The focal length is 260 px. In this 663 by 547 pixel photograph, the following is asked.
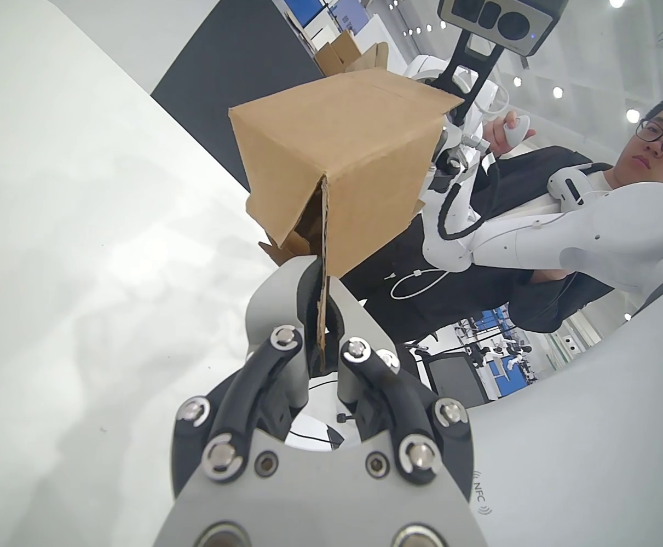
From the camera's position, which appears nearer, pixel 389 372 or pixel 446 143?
pixel 389 372

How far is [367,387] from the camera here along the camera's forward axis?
0.259 ft

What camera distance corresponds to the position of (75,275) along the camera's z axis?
0.26m

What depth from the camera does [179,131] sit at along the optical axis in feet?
1.59

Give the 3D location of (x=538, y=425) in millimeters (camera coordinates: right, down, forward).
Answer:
(211, 154, 253)

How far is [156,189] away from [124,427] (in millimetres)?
328

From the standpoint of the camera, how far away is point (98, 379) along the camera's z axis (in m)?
0.24

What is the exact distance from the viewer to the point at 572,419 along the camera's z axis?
23.3 centimetres

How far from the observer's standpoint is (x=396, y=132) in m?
0.12

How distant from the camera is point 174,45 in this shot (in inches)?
70.08

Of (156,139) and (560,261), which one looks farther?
(156,139)

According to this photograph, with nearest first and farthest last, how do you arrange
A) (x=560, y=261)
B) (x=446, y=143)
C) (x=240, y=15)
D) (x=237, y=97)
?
(x=446, y=143) → (x=560, y=261) → (x=240, y=15) → (x=237, y=97)

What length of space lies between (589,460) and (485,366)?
262.65 inches

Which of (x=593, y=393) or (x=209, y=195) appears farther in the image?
(x=209, y=195)

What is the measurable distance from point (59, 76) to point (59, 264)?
0.973ft

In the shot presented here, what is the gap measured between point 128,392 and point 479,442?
1.253 feet

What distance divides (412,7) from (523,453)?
27.502ft

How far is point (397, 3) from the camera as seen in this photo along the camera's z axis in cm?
568.0

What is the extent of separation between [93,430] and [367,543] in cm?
29.8

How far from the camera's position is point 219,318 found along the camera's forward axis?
1.261 ft

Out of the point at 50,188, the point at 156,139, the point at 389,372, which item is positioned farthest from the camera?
the point at 156,139

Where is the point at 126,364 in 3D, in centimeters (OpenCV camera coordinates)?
(-21.9, 9.7, 26.2)

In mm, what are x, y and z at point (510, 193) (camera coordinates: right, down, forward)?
(497, -224, 726)
